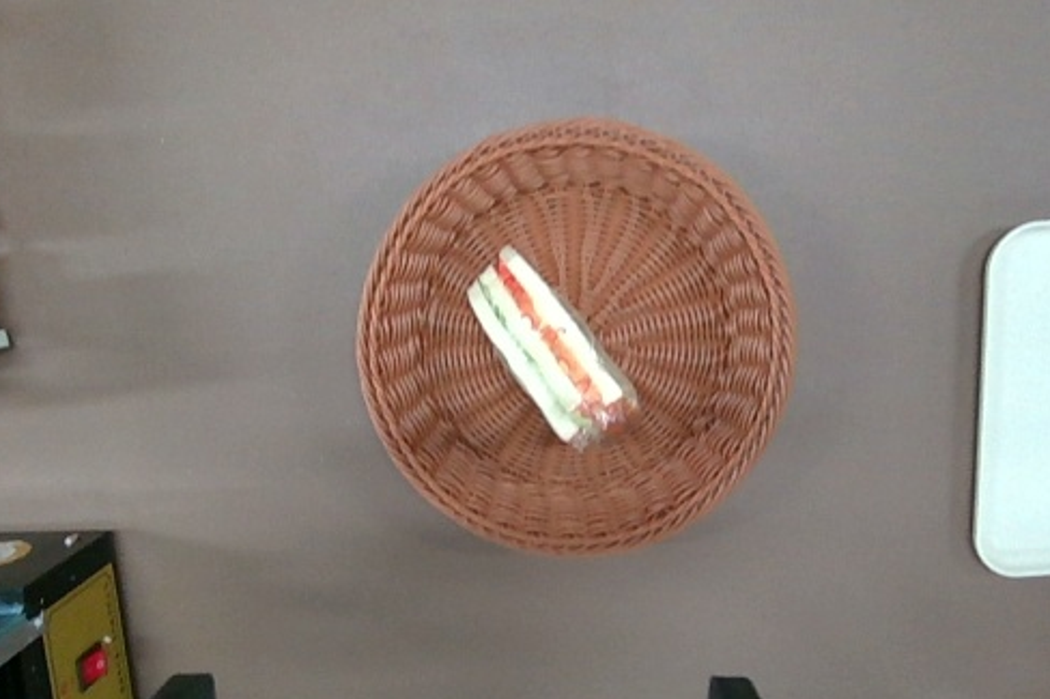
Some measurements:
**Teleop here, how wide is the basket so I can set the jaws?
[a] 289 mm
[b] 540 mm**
[a] 289 mm

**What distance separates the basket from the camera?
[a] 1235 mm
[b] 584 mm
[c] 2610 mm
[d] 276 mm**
[b] 584 mm

